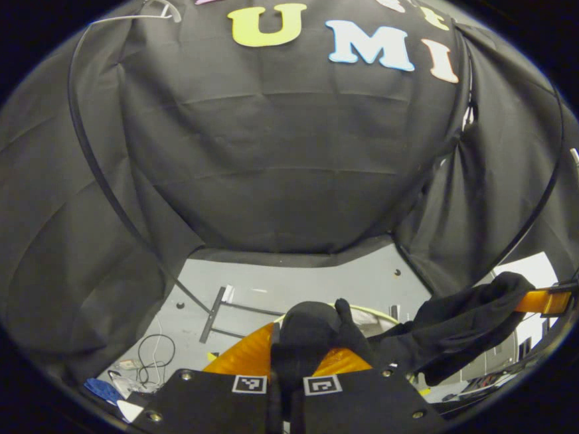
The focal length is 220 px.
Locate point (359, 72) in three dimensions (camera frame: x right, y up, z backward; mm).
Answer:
(256, 593, -563)

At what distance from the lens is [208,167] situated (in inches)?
31.68

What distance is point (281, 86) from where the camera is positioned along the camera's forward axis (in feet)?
2.033

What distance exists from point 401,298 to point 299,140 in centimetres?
91.9

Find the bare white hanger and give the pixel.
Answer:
(146,10)

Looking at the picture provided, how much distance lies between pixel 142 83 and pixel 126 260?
85.2 cm

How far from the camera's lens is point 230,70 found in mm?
565

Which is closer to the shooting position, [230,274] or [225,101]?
[225,101]

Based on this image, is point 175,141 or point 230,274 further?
point 230,274

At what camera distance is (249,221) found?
38.97 inches

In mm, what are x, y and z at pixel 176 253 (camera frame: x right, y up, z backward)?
(-623, -230, -1035)

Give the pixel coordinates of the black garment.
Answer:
(457, 322)

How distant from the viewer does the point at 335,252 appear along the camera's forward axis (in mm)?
1111

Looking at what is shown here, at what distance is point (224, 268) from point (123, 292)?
21.85 inches

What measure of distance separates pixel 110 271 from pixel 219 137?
0.779m

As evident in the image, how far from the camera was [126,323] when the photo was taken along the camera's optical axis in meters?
0.673

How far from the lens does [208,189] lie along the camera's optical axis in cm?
87.1

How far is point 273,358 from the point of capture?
85 mm
